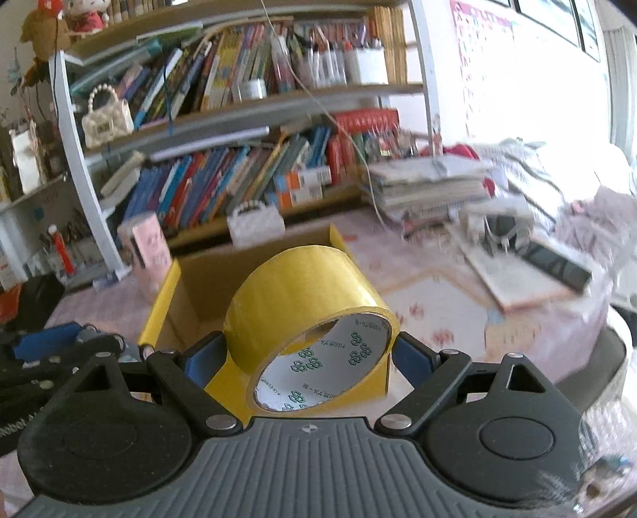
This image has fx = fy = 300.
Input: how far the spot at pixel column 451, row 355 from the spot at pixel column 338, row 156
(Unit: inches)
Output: approx 31.5 inches
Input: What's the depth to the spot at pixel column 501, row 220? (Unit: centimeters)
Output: 49.1 centimeters, roughly.
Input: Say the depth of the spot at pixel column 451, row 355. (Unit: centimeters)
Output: I'd say 8.7 centimeters.
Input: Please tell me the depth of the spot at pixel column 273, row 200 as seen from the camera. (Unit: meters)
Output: It's about 0.760 meters away.
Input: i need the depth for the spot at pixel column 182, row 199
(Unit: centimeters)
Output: Close to 72.7 centimeters.
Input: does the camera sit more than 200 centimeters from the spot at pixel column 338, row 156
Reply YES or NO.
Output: NO.
